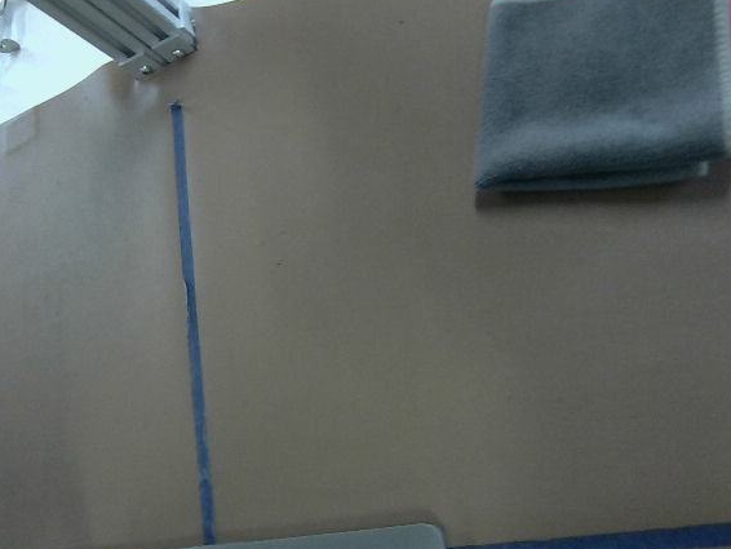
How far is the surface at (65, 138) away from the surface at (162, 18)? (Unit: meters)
Around 0.157 m.
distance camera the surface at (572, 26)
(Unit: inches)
Around 12.9 in.
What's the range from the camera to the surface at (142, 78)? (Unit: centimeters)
Around 48.2 cm.
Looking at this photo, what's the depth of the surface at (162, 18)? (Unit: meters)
Around 0.430 m.
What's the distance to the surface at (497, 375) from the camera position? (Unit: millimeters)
Around 326 mm.
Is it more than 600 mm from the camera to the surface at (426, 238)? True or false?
False.
